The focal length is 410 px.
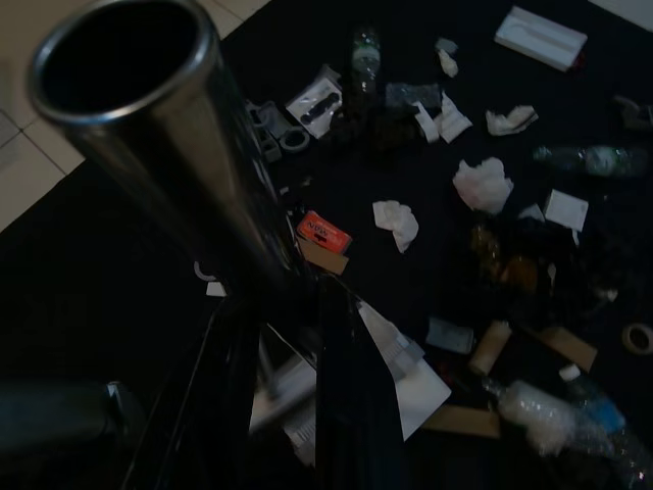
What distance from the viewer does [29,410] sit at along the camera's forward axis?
0.292 metres

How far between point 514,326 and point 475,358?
0.081 m

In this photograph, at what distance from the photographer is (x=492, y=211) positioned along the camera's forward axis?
0.630m

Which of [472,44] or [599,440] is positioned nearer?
[599,440]

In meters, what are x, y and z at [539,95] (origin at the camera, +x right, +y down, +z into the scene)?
(0.376, -0.259, 0.729)

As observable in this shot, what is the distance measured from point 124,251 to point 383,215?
0.427 meters

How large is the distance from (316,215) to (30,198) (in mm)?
516

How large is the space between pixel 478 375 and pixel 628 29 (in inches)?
28.16

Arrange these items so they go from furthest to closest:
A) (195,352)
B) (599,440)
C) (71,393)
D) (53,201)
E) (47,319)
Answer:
(53,201), (47,319), (599,440), (71,393), (195,352)

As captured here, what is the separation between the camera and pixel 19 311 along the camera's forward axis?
654 millimetres

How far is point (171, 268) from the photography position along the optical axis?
661mm

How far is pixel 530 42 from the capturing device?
0.764 m

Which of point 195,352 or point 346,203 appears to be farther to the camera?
point 346,203

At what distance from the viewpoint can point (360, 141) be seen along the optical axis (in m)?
0.710

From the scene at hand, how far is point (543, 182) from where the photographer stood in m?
0.668

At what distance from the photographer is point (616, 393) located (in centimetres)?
55.8

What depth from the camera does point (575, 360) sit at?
0.572m

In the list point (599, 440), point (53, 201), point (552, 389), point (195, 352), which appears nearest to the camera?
point (195, 352)

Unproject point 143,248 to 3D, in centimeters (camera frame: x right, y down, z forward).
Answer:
(-30.3, 1.2, 67.6)

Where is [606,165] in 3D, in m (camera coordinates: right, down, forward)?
(0.436, -0.118, 0.642)

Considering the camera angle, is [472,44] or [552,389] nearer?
[552,389]

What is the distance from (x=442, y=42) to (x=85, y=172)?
2.295 ft

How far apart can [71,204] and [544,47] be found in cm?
89.8
